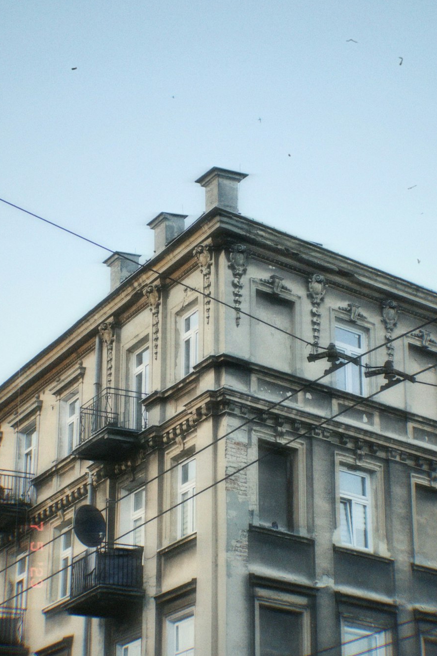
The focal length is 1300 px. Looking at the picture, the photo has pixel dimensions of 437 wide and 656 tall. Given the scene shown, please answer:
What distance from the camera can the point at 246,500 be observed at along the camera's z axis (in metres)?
24.2

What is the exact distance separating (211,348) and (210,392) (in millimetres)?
1066

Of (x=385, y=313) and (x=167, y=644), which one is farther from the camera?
(x=385, y=313)

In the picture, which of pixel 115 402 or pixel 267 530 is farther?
pixel 115 402

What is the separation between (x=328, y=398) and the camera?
86.7 feet

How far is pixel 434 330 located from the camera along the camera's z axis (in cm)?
2941

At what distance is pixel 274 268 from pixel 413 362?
417cm

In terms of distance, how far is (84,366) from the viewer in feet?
101

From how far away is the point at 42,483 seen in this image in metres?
31.4

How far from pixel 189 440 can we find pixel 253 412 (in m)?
1.43

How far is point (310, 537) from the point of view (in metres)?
24.8

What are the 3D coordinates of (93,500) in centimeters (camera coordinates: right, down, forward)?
(-271, 376, 2832)

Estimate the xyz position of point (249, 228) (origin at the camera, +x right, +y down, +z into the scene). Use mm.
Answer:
(631, -2012, 26476)

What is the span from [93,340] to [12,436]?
514cm

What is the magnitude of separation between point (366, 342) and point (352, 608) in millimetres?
6081

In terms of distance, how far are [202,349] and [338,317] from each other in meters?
3.55

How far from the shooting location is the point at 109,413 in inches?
1109

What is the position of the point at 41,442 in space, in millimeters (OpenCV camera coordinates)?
(-4383, 2824, 32196)

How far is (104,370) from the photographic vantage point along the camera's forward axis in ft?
97.2

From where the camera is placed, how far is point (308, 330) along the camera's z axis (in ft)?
88.2
